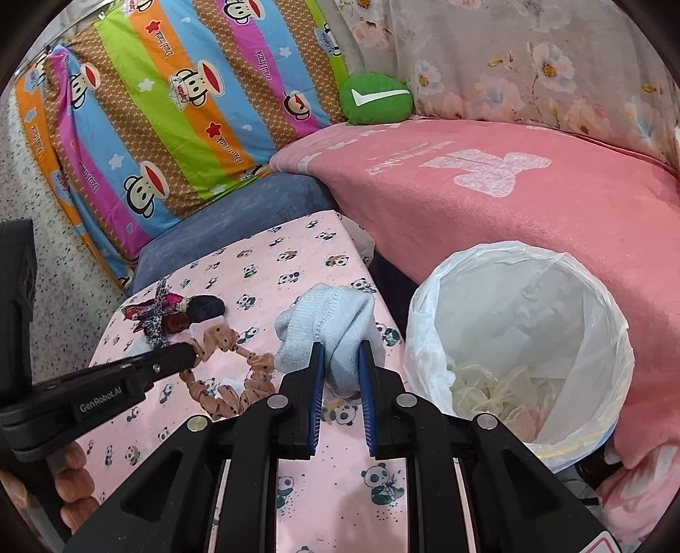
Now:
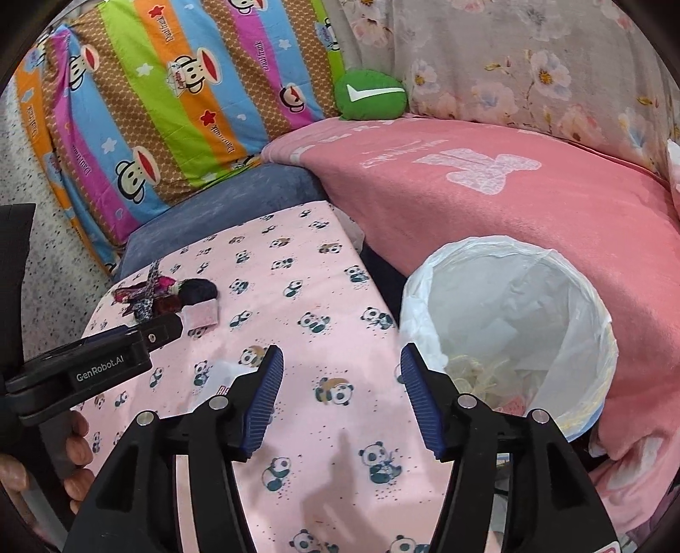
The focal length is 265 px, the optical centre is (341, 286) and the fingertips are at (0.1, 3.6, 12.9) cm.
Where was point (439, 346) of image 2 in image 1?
[445, 363]
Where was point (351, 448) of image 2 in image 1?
[354, 469]
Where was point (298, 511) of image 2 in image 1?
[300, 528]
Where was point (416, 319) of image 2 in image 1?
[422, 335]
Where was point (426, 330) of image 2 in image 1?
[433, 346]
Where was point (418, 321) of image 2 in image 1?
[424, 337]
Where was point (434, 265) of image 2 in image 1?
[441, 276]
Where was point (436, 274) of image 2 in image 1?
[443, 285]
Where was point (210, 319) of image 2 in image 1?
[218, 336]
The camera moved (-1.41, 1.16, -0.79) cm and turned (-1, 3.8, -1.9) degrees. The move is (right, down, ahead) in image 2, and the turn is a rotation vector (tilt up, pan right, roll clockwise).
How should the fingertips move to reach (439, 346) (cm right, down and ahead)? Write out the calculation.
Match in image 1: (445, 363)
Lens distortion: too large to triangulate
Estimated depth: about 21.4 cm
Right of the camera: about 8.4 cm
Down from the camera: about 5.2 cm
From the fingertips = (right, down, depth) - fingertips = (8.4, 5.2, 21.4) - (0.1, 3.6, 12.9) = (8.3, 1.6, 8.5) cm
Would the fingertips close on that exact spot? no
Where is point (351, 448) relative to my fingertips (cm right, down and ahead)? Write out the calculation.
Match in image 1: (354, 469)
Lens distortion: large, but it mostly cancels out here
Corrected for the turn = (354, 469) rotated by (1, -3.8, 1.9) degrees = (330, 462)
Shift in x = 330 - 351 = -21 px
Pixels from centre = 330 - 341 = -11 px
Depth = (focal length * move right - pixels from centre * move ahead) / shift = (265 * (-1.41) - (-11) * (-0.79)) / (-21) = (-373.65 - 8.69) / (-21) = -382.34 / (-21) = 18.2 cm
Right of the camera: about 0.8 cm
Down from the camera: about 13.0 cm
From the fingertips = (right, down, depth) - fingertips = (0.8, 13.0, 18.2) - (0.1, 3.6, 12.9) = (0.7, 9.4, 5.3) cm
Would the fingertips close on that exact spot? no
